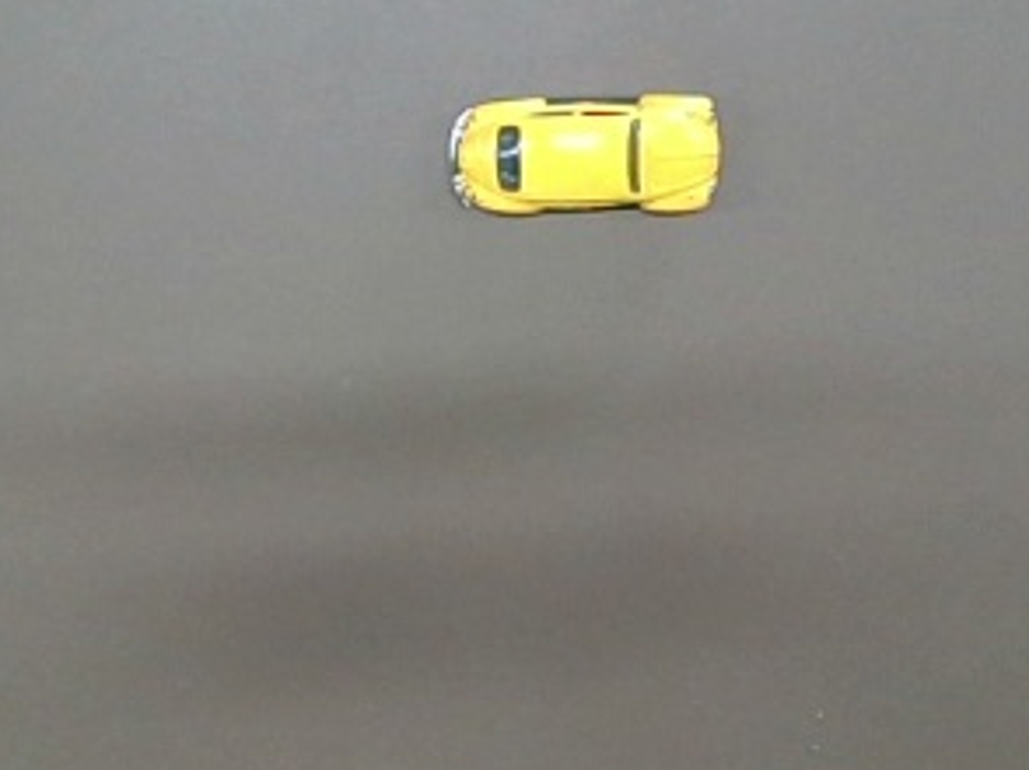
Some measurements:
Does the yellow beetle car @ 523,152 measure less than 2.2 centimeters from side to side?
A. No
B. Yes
A. No
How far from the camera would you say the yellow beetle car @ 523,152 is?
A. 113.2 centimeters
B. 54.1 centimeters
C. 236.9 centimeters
B. 54.1 centimeters
